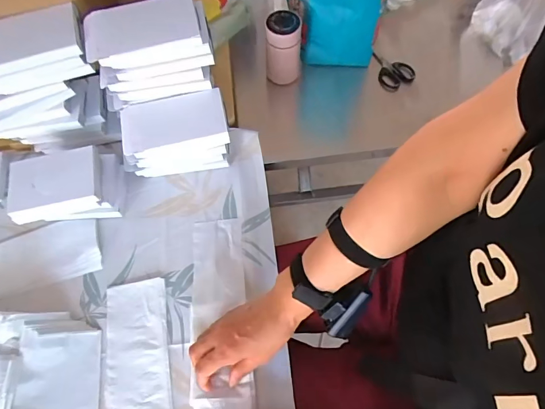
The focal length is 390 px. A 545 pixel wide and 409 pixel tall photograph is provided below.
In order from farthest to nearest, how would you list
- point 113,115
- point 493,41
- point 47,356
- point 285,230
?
point 285,230 → point 493,41 → point 113,115 → point 47,356

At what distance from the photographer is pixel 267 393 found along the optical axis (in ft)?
1.636

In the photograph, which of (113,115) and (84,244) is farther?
(113,115)

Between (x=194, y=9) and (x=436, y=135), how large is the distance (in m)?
0.398

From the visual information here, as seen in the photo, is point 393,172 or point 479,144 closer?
point 479,144

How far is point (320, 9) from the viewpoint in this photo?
690 mm

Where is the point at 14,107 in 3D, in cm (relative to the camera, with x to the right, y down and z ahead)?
(-39.0, -14.7, 57.7)

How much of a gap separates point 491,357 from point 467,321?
0.121ft

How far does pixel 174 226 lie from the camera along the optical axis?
1.999 ft

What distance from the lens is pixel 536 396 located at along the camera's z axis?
0.230m

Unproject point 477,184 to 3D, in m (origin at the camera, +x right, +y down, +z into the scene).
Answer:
(0.175, -0.017, 0.338)

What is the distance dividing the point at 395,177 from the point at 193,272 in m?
0.335

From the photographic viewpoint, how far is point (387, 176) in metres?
0.370

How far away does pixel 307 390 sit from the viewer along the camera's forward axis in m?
0.496

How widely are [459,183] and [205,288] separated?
1.187 ft

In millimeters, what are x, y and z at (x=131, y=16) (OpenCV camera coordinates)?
(-195, -258, 529)

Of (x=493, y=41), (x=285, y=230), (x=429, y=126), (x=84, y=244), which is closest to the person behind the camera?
(x=429, y=126)

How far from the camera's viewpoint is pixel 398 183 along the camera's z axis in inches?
14.32

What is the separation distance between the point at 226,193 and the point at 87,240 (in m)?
0.222

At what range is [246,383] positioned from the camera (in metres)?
0.506

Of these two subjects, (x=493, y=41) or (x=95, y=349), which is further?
(x=493, y=41)

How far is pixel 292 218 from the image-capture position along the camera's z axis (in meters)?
1.065

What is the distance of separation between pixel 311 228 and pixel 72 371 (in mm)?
693
